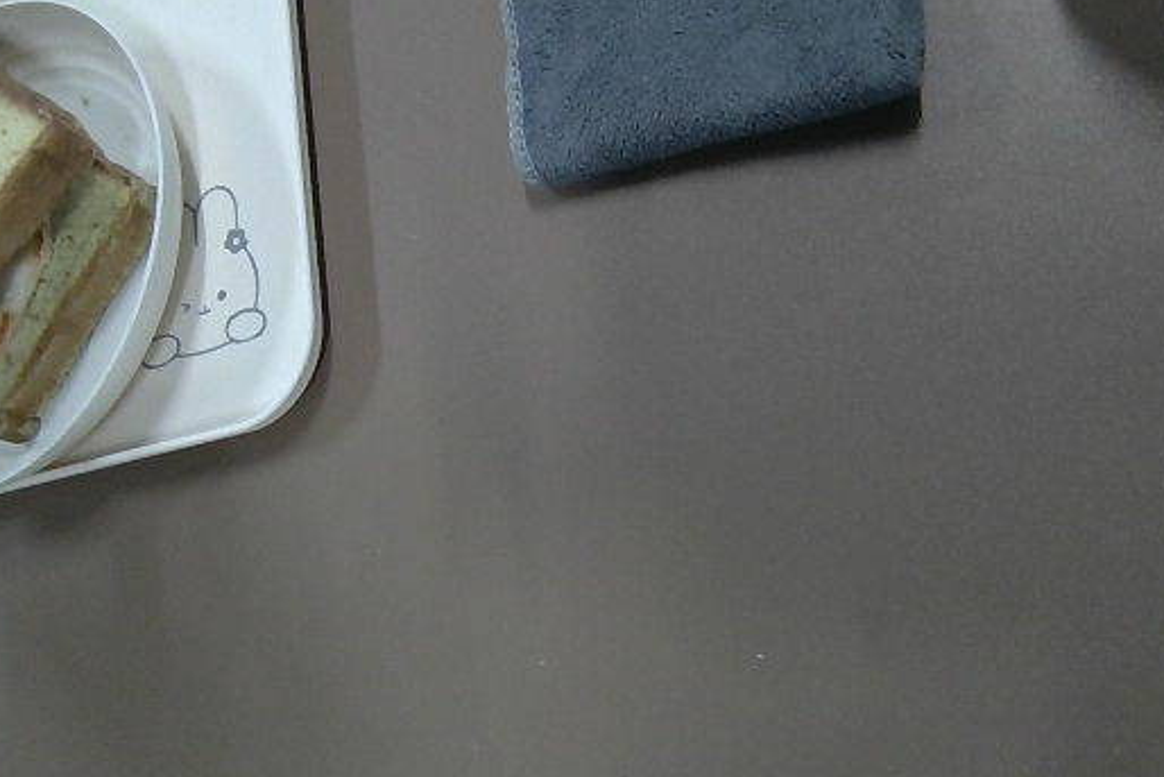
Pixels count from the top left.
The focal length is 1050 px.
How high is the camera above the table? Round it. 29cm
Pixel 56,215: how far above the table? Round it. 2cm
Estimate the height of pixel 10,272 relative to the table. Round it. 2cm
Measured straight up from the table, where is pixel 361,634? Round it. 0cm
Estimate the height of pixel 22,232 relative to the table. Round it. 4cm
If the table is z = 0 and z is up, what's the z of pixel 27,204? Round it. 4cm
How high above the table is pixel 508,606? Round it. 0cm
